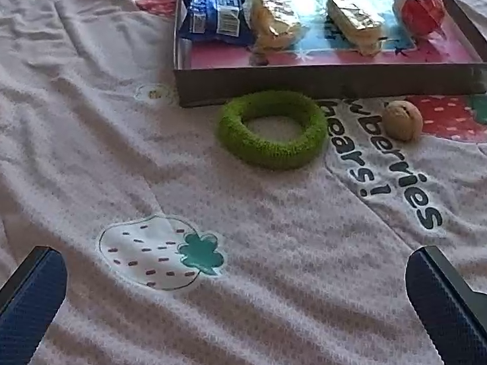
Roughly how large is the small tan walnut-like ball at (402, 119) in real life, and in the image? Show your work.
True size ≈ 3.2 cm
Opposite edges: (400, 141), (404, 100)
Apparent size = sqrt((404 - 400)^2 + (141 - 100)^2) = 41 px
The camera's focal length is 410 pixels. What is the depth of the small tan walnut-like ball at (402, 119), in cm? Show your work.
Depth = focal length * true size / apparent size = 410 * 3.2 / 41 = 32.0 cm
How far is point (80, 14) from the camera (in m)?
0.430
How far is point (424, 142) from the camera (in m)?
0.299
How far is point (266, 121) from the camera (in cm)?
31.8
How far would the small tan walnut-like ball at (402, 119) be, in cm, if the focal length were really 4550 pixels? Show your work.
Depth = focal length * true size / apparent size = 4550 * 3.2 / 41 = 355.1 cm
